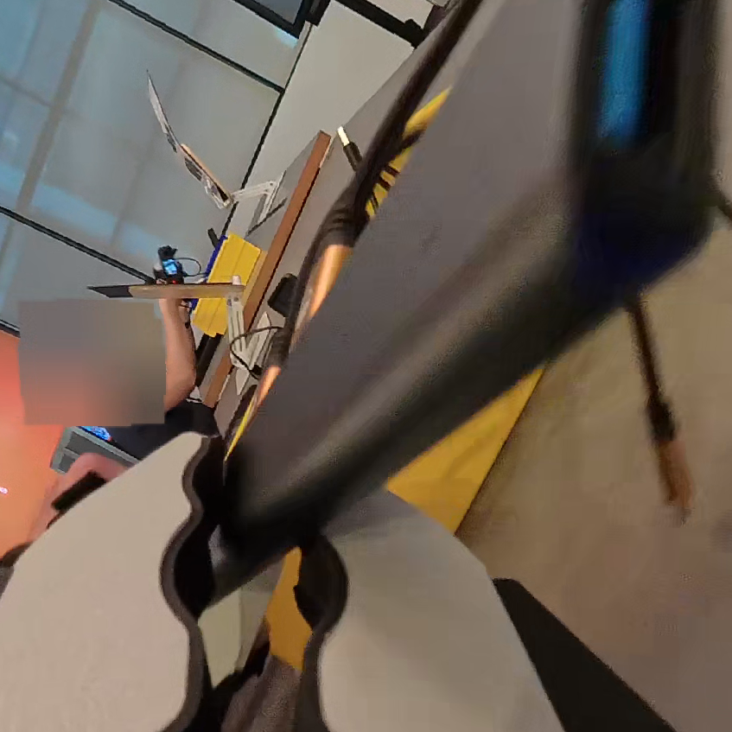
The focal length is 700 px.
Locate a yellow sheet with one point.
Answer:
(456, 458)

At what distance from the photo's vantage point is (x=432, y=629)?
8.2 centimetres

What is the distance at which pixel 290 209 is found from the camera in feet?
6.247

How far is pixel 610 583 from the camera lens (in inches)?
10.25

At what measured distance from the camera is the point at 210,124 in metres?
5.130

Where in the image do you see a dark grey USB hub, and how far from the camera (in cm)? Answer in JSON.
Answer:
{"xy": [438, 251], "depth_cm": 6.6}

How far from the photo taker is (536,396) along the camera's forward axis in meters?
0.376

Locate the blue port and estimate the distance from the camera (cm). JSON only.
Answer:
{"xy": [626, 72], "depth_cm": 6.2}

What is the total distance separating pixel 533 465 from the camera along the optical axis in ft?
1.133

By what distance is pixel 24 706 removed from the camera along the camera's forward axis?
6.3 centimetres

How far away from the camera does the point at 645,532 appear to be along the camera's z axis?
0.260 meters
